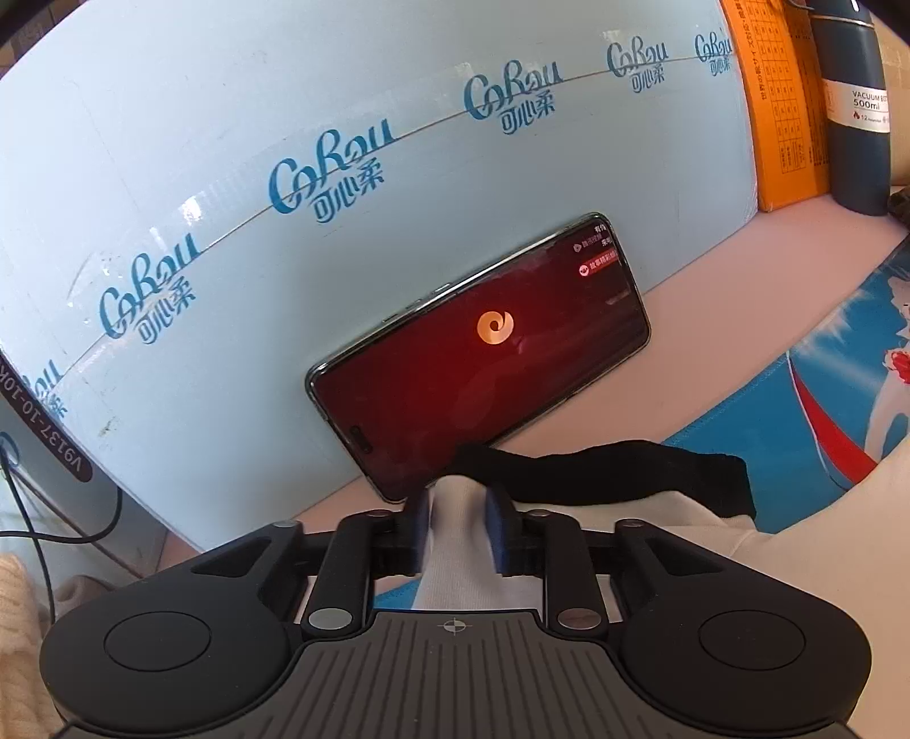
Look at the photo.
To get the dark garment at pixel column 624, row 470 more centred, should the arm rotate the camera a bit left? No.
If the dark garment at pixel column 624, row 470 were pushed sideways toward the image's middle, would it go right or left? Left.
